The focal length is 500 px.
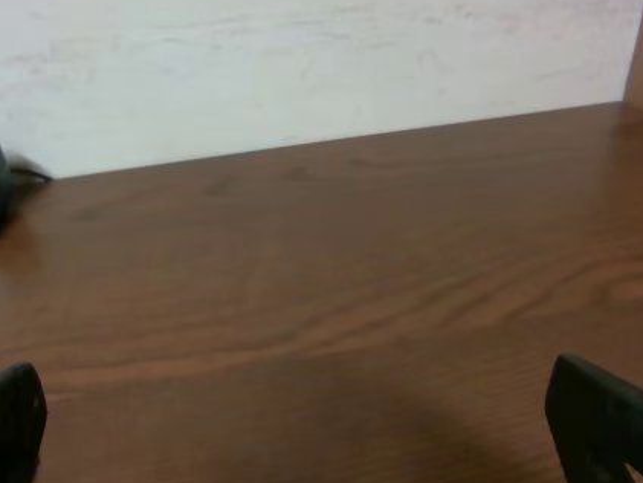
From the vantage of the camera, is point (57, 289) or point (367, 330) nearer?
point (367, 330)

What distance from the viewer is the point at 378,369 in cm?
30.7

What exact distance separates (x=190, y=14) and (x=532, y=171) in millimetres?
388

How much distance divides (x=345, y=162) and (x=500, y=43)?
0.774 ft

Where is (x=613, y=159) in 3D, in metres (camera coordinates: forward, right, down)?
(0.526, 0.298, -0.085)

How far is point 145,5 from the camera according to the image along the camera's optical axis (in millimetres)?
489

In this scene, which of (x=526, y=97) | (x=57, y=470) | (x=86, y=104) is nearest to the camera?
(x=57, y=470)

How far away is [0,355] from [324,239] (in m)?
0.26

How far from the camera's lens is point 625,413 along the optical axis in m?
0.08

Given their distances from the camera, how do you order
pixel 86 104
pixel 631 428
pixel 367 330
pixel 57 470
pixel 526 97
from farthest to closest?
pixel 526 97, pixel 86 104, pixel 367 330, pixel 57 470, pixel 631 428

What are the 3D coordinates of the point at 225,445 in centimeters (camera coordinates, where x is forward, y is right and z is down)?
(26.7, -5.2, 11.0)

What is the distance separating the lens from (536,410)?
279 millimetres

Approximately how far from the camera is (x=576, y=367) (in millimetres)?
90

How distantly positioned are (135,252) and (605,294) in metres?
0.37

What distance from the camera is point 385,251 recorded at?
0.41 m

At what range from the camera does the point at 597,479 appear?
0.283 feet

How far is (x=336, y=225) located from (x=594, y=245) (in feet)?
0.68

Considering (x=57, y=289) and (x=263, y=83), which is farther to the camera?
(x=263, y=83)

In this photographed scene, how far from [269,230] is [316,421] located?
0.676 feet

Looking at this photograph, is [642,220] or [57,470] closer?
[57,470]

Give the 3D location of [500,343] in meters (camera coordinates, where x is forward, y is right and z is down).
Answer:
(0.321, 0.111, 0.064)

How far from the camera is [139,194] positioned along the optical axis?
20.44 inches

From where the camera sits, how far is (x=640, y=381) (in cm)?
29.3
